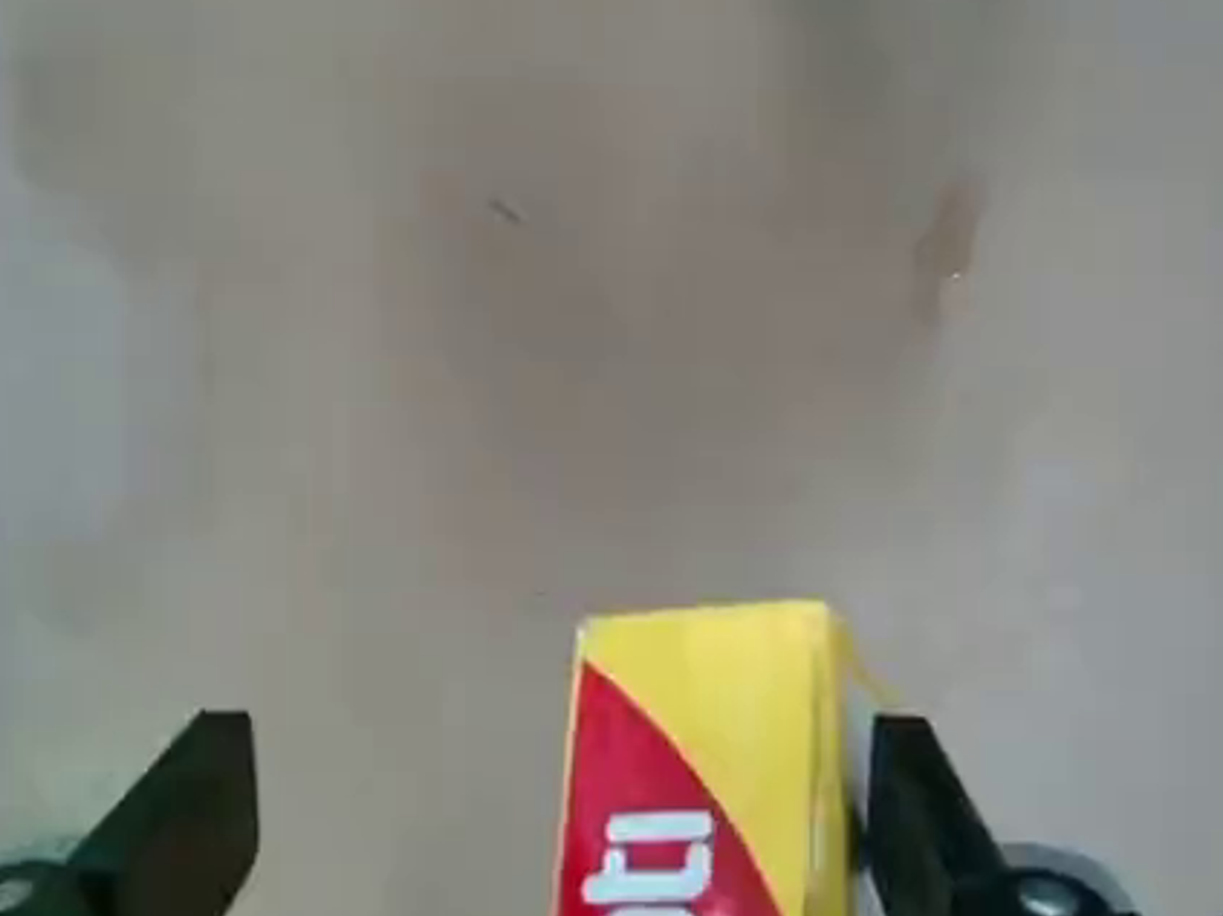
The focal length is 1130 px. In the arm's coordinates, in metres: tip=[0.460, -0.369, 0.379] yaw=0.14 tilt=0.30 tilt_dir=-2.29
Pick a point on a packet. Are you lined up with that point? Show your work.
Packet: pixel (695, 824)
Where the gripper would land: (814, 228)
Error right in the image ≈ 0.021 m (measured in the arm's xy plane; from this camera angle, the point appears left of the landing spot)
Error up in the image ≈ 0.004 m
Image right, in the arm's axes = (cos(yaw), sin(yaw)) = (cos(0.14), sin(0.14)) = (0.990, 0.140)
Image up, in the arm's axes = (-sin(yaw), cos(yaw)) = (-0.140, 0.990)
Move = error right × image right + error up × image up = 0.021 × (0.990, 0.140) + 0.004 × (-0.140, 0.990) = (0.020, 0.007) m
Target = tip + move = (0.460, -0.369) + (0.020, 0.007) = (0.480, -0.362) m
Distance to move = √(0.020² + 0.007²) = 0.021 m
Lined up (within 0.02 m)? 0.021 ≥ 0.02, so no
